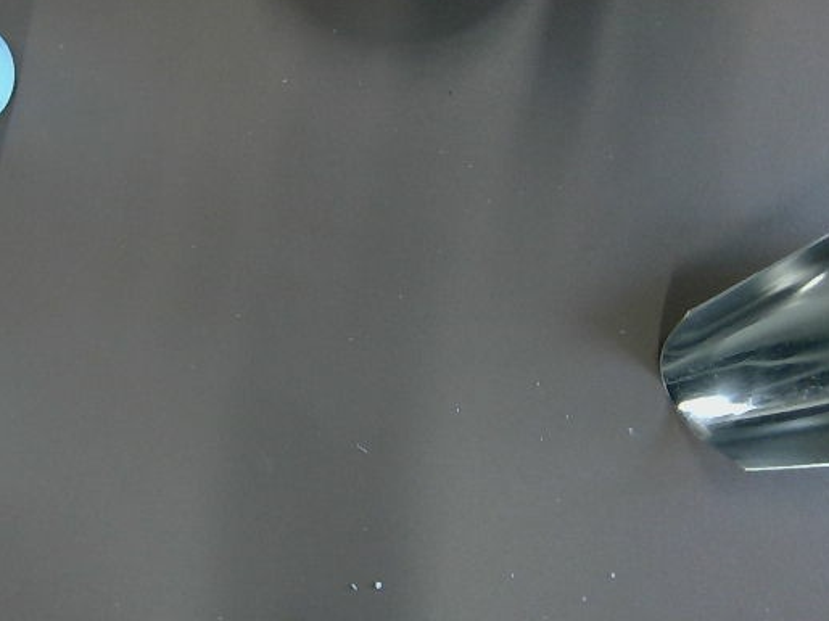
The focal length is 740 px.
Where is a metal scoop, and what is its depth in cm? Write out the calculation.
Pixel: (754, 364)
Opposite edges: (754, 275), (754, 470)
Apparent size = 470 - 275 = 195 px
Actual size ≈ 8.3 cm
Depth = focal length · actual size / apparent size = 740 · 8.3 / 195 = 31.5 cm
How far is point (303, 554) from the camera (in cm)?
34.0
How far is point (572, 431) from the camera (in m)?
0.330
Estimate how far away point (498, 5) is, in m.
0.346
